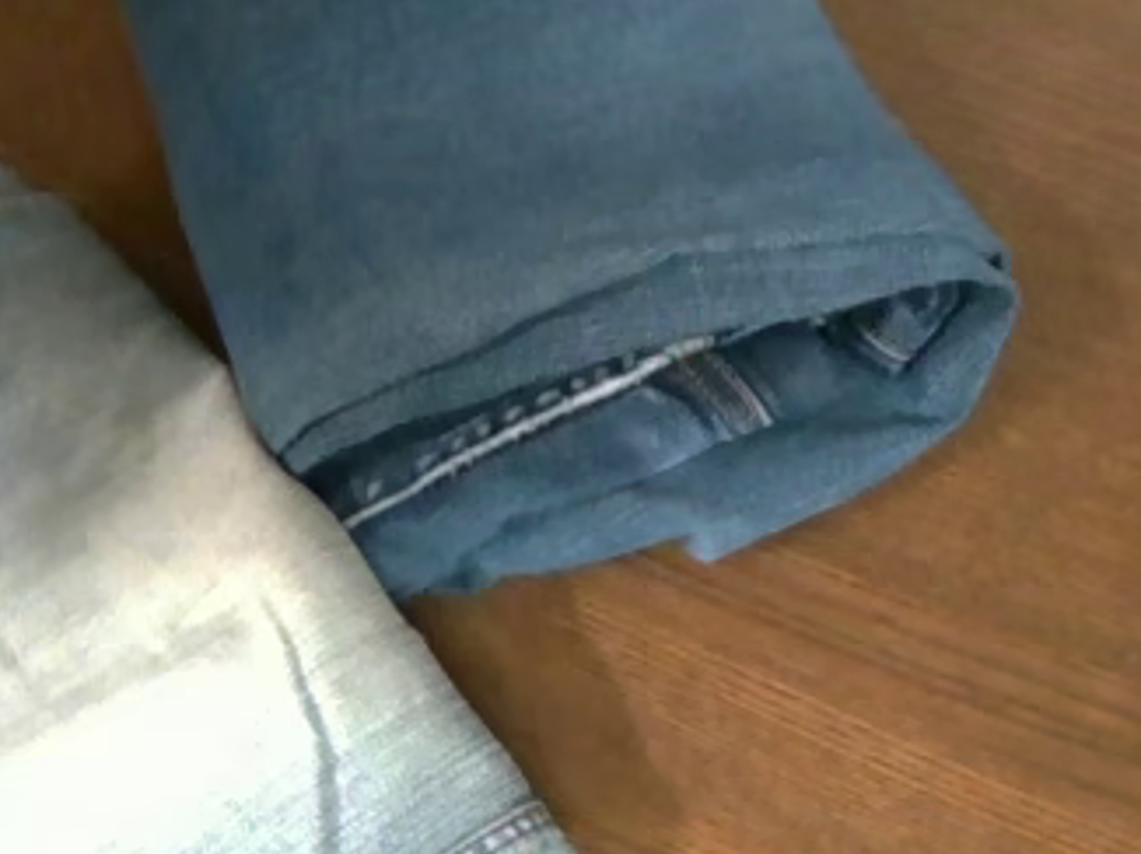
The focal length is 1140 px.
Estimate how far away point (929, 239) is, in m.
0.273
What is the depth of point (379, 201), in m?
0.289
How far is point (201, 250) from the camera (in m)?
0.300
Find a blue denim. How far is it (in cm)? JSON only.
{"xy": [607, 271], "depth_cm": 26.8}
